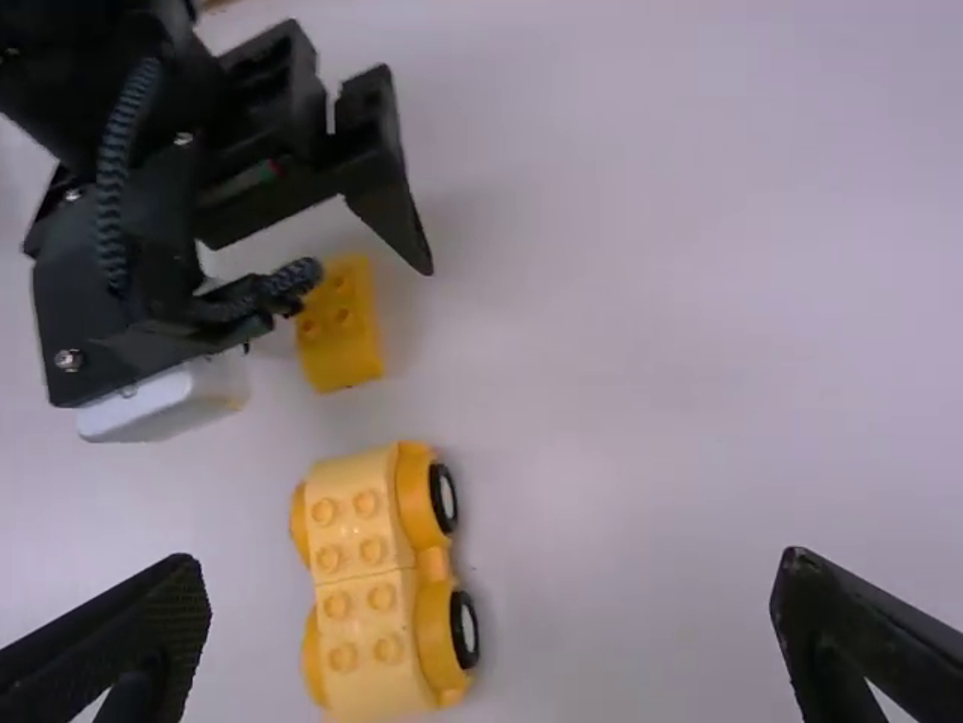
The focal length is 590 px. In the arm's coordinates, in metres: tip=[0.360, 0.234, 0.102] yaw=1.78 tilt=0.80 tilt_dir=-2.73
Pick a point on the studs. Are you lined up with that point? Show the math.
Studs: at (343, 658)
Going straight down, the gripper lands at: (563, 576)
Offset right in the image ≈ -0.070 m
Offset up in the image ≈ -0.025 m
Image right, in the arm's axes = (cos(yaw), sin(yaw)) = (cos(1.78), sin(1.78)) = (-0.208, 0.978)
Image up, in the arm's axes = (-sin(yaw), cos(yaw)) = (-0.978, -0.208)
Move = offset right × image right + offset up × image up = -0.070 × (-0.208, 0.978) + (-0.025) × (-0.978, -0.208) = (0.039, -0.063) m
Target = tip + move = (0.360, 0.234) + (0.039, -0.063) = (0.399, 0.171) m
Distance to move = √(0.039² + (-0.063)²) = 0.074 m
Lined up (within 0.02 m)? 0.074 ≥ 0.02, so no
